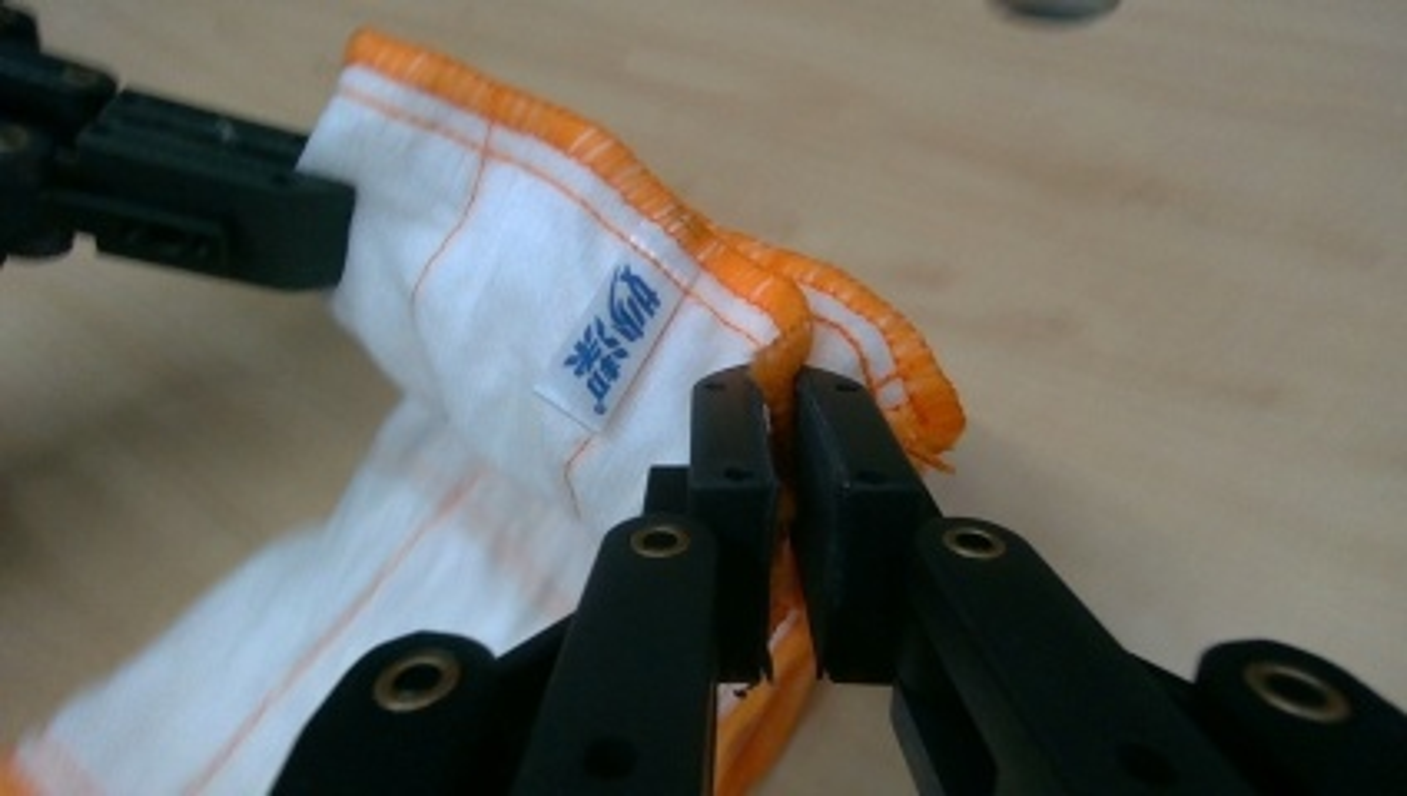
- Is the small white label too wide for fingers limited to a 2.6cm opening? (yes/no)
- no
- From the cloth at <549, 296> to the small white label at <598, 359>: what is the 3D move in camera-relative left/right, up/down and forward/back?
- right by 0.8cm; down by 0.9cm; back by 0.3cm
